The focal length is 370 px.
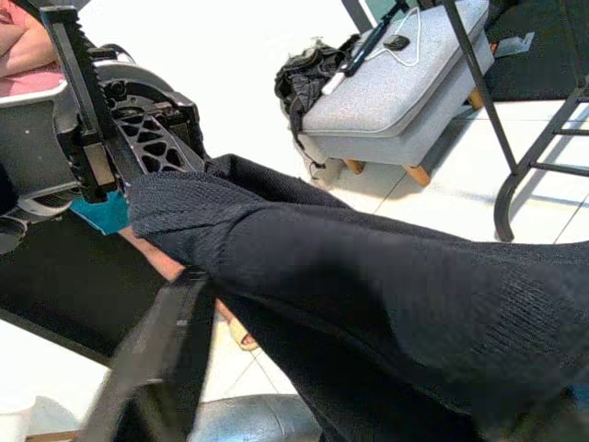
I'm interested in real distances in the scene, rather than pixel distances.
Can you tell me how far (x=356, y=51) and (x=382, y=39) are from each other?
3.47 inches

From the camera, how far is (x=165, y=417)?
6.6 centimetres

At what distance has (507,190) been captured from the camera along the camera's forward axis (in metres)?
0.859

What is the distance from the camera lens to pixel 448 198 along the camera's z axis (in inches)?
42.86

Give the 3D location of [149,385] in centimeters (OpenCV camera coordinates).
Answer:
(-2.6, 3.0, 6.5)

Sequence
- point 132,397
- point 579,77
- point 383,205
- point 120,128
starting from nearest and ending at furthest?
1. point 132,397
2. point 120,128
3. point 579,77
4. point 383,205

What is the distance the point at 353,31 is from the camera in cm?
140.3

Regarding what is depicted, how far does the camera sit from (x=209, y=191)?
0.349ft

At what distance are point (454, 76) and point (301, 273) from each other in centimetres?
112.1

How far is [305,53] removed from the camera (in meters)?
1.210

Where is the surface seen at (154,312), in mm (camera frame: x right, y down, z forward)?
(-31, 22, 81)

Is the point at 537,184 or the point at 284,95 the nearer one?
the point at 537,184

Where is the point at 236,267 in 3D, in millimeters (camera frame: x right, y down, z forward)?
(-14, 13, 90)

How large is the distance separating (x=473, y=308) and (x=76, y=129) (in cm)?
15.0

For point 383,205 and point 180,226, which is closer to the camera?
point 180,226

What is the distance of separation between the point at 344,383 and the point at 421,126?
1017mm

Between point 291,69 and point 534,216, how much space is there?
83.2cm

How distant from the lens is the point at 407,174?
1.261m

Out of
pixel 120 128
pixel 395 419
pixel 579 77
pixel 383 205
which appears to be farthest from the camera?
pixel 383 205

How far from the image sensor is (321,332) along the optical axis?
0.097 meters

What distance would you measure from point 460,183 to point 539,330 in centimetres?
113.0

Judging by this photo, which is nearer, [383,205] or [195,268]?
[195,268]

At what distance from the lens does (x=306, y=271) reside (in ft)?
0.276
